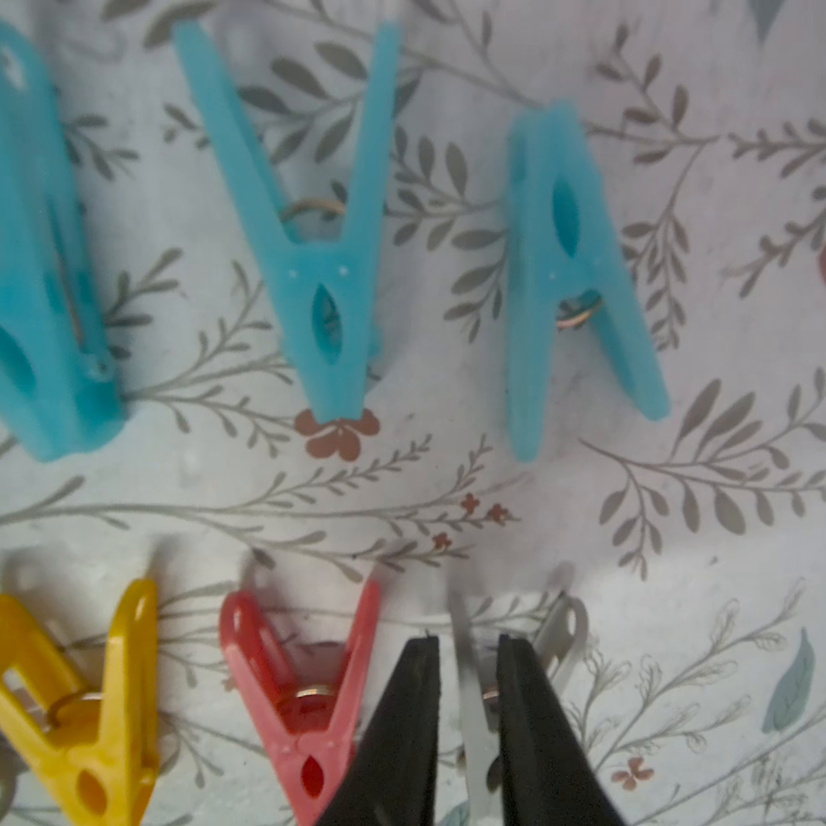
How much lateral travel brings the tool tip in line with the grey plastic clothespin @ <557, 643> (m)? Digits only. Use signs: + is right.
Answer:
+0.020
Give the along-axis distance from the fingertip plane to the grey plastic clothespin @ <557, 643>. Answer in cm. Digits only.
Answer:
1.1
